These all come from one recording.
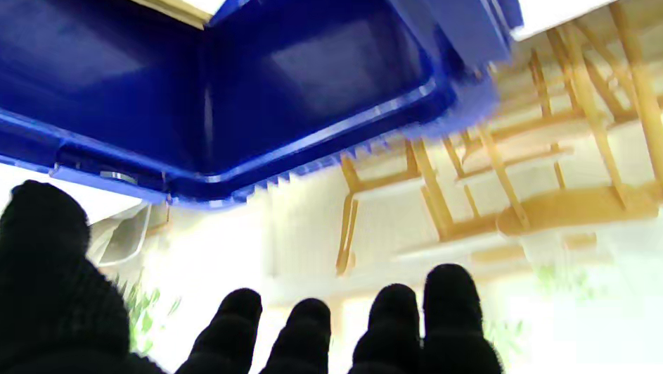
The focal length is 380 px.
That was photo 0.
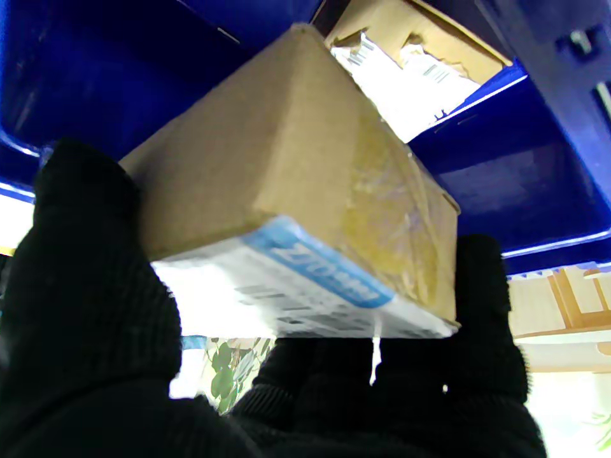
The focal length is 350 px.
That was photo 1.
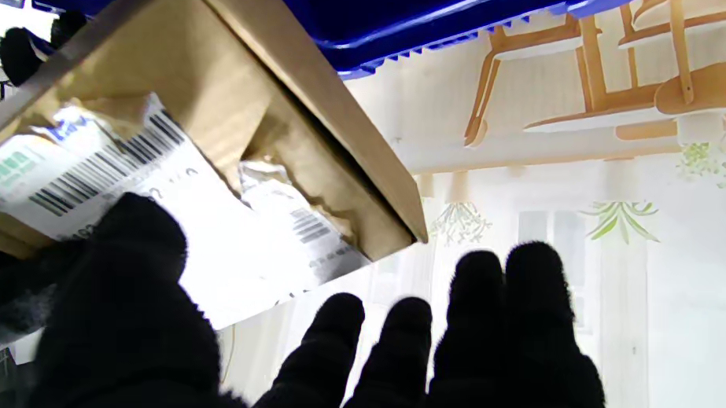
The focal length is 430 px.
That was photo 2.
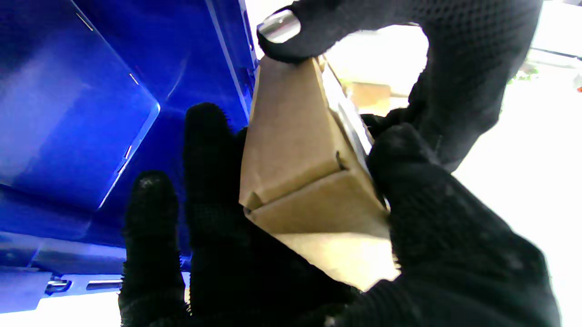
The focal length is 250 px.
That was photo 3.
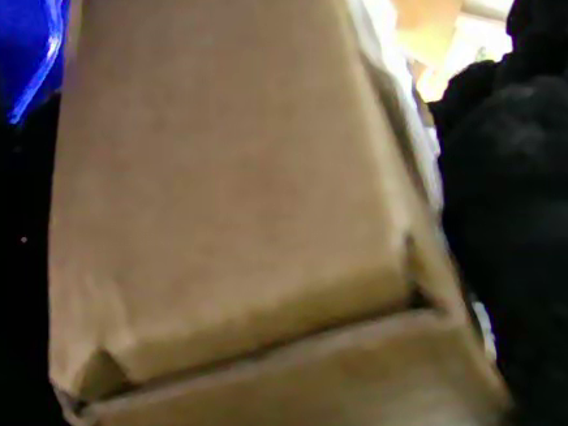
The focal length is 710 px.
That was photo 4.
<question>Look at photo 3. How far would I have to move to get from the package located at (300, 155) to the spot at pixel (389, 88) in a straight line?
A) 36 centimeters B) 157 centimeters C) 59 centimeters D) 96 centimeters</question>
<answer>D</answer>
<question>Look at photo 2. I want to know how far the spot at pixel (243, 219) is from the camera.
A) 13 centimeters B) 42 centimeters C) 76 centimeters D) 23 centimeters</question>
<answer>A</answer>
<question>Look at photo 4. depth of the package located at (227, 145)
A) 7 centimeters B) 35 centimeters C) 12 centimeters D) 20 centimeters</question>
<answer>A</answer>
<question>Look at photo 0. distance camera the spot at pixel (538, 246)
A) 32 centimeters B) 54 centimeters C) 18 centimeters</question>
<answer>B</answer>
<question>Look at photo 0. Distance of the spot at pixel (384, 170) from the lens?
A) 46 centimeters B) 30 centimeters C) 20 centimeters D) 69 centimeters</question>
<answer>D</answer>
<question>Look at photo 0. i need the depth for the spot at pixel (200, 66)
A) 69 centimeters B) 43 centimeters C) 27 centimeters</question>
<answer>C</answer>
